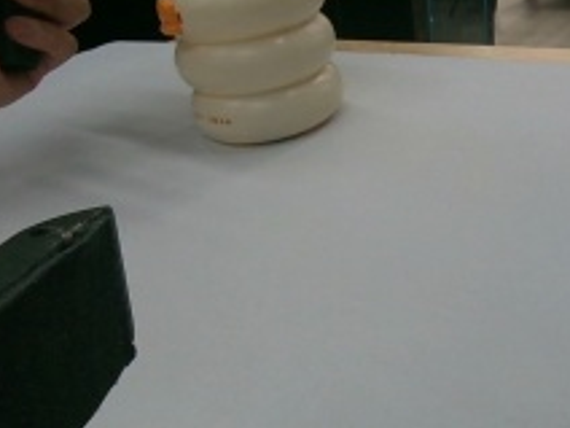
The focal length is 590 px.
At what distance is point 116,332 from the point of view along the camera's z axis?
9.1cm

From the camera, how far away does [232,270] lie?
26.6 centimetres

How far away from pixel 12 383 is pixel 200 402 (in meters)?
0.14

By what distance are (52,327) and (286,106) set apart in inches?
11.88

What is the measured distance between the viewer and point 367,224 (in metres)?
0.27

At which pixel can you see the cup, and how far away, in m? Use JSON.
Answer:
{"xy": [256, 47], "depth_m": 0.350}

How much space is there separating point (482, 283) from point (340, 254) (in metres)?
0.07

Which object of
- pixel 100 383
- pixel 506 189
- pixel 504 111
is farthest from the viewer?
pixel 504 111

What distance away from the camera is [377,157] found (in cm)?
33.5

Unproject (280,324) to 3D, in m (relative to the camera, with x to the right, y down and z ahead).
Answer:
(-0.001, 0.042, 0.226)

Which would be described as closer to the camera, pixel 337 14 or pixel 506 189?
pixel 506 189

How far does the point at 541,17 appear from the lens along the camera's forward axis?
313.2 cm

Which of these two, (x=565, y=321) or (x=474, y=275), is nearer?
(x=565, y=321)

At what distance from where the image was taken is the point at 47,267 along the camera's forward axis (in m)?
0.08

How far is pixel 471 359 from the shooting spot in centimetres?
18.6

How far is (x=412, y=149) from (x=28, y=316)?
0.941 ft

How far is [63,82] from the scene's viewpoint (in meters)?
0.63

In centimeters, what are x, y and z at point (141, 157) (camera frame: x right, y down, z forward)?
(-9.3, -3.7, 40.6)
